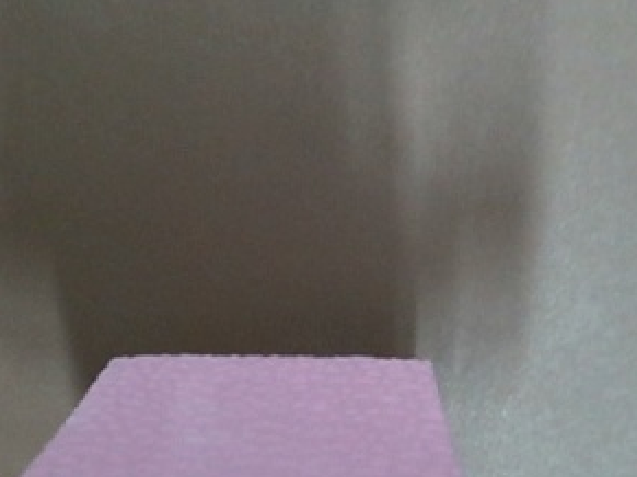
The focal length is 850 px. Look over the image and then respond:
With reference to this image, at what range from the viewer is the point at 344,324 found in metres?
0.178

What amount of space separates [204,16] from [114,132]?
3.0 centimetres

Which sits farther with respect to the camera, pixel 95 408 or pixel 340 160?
pixel 340 160

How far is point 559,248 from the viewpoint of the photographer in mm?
171

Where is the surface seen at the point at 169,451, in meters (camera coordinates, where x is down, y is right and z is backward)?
(0.030, -0.021, -0.118)

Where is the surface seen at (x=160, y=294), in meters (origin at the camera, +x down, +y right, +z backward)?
(0.012, -0.033, -0.179)

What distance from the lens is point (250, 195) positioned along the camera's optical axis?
17.2 centimetres

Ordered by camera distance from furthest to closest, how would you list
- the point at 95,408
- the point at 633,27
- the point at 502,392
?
the point at 502,392, the point at 633,27, the point at 95,408

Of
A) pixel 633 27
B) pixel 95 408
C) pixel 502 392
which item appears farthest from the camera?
pixel 502 392

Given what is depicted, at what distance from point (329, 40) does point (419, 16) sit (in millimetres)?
18

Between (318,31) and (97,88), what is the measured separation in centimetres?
4.5

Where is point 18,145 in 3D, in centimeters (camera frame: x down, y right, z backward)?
(-1.9, -6.1, -17.2)

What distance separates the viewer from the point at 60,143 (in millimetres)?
171

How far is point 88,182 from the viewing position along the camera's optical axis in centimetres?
17.3

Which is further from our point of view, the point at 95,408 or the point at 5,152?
the point at 5,152

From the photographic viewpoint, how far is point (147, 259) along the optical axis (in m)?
0.177

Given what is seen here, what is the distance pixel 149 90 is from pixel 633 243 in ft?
0.332

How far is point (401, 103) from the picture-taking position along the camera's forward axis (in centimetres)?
16.5

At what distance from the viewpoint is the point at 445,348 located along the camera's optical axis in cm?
17.8

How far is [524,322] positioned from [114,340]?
0.086 meters

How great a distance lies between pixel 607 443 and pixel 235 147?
0.101 m

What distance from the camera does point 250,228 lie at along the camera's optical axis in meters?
0.174
